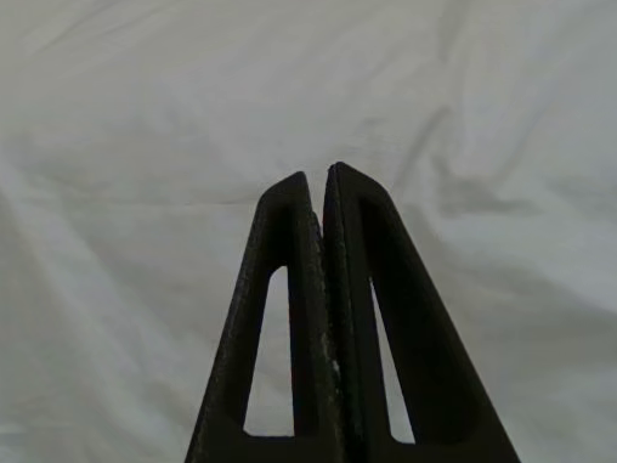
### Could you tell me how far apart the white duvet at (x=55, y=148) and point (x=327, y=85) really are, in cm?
17.0 cm.

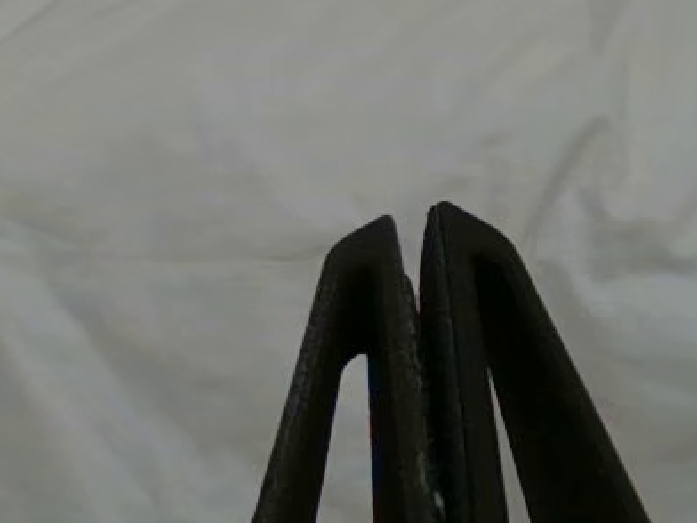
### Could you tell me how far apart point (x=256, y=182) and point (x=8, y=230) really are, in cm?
10.6 cm.

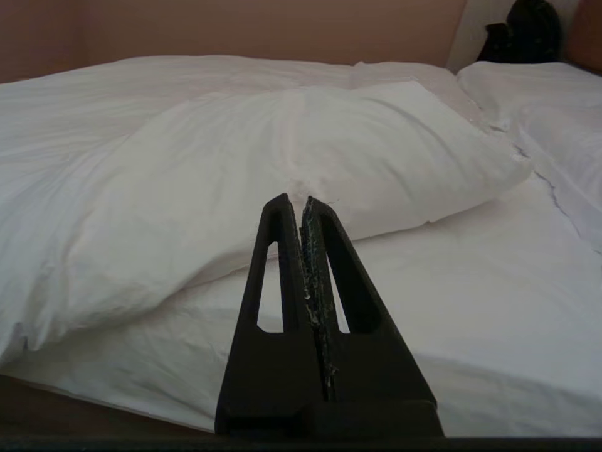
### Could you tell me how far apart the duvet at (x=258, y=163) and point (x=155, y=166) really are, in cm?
15.2 cm.

